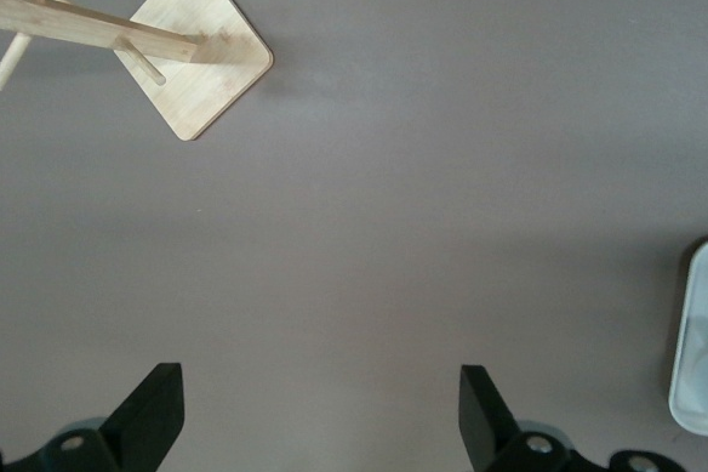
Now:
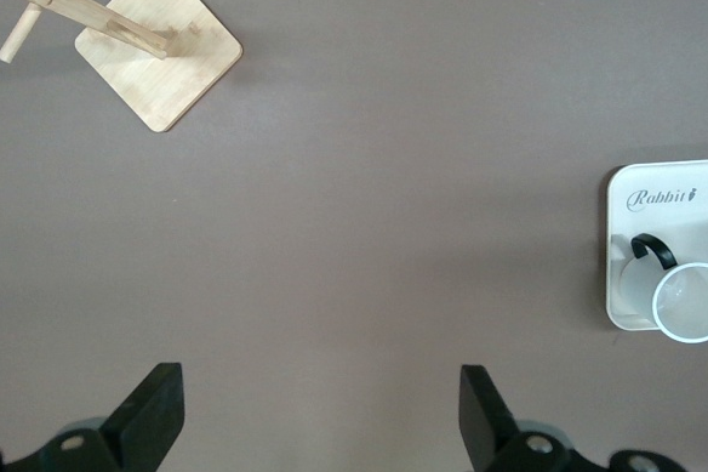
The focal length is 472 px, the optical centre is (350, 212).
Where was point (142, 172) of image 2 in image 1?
[169, 180]
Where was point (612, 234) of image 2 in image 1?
[690, 316]
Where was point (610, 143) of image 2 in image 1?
[704, 204]
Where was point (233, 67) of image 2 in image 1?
[262, 77]
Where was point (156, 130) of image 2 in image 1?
[183, 138]
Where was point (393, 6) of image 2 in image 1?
[444, 17]
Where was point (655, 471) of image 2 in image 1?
on the gripper
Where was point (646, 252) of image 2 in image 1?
out of view
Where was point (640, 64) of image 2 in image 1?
out of view
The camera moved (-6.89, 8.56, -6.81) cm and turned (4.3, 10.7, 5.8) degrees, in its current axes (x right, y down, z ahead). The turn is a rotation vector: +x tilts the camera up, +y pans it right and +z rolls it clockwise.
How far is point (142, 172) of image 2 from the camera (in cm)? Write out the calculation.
Match in image 1: (169, 180)
Lens distortion: small
Corrected for the turn = (169, 180) rotated by (-4.3, -10.7, -5.8) degrees = (58, 239)
Disparity in x = 58 - 142 = -84 px
Pixels from centre = 58 - 350 = -292 px
Depth = (focal length · move right - pixels from centre · move ahead) / disparity = (472 · (-6.89) - (-292) · (-6.81)) / (-84) = (-3252.08 - 1988.52) / (-84) = -5240.6 / (-84) = 62.4 cm
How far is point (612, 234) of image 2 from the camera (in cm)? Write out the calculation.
Match in image 1: (690, 316)
Lens distortion: small
Corrected for the turn = (690, 316) rotated by (-4.3, -10.7, -5.8) degrees = (584, 313)
Disparity in y = 313 - 234 = 79 px
Pixels from centre = 313 - 212 = 101 px
Depth = (focal length · move down - pixels from centre · move ahead) / disparity = (472 · 8.56 - 101 · (-6.81)) / 79 = (4040.32 - (-687.81)) / 79 = 4728.13 / 79 = 59.8 cm
